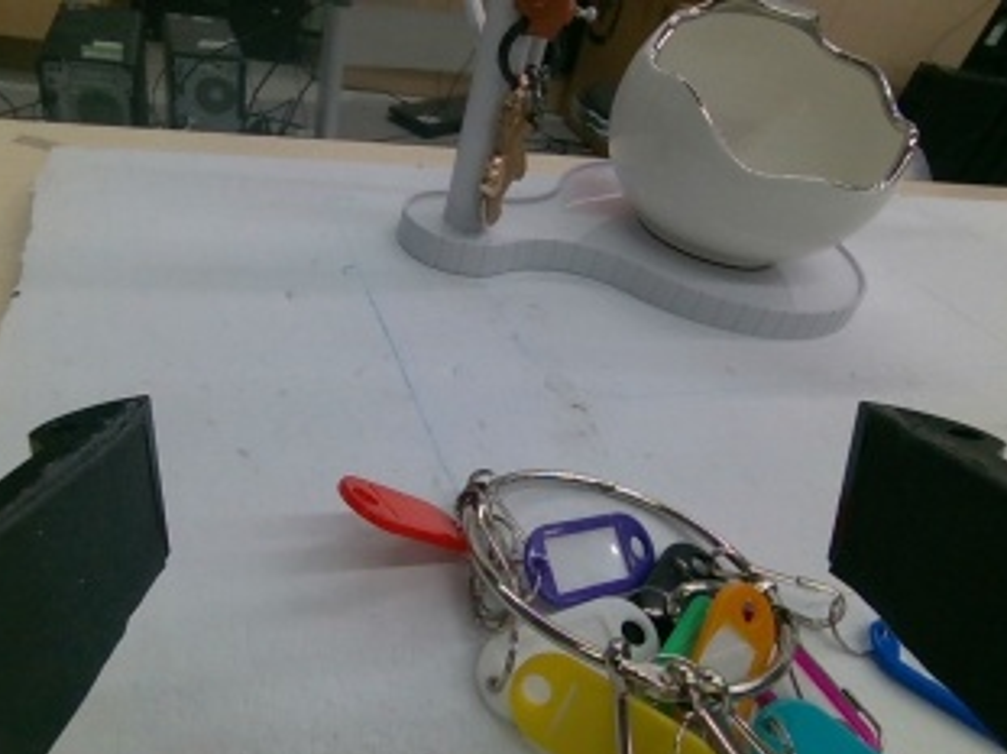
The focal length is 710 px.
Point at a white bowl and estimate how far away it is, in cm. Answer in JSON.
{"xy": [762, 140], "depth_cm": 38.3}
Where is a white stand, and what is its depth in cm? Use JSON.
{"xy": [571, 231], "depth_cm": 34.3}
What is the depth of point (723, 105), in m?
0.38
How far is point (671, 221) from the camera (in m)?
0.33
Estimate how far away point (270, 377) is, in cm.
24.5
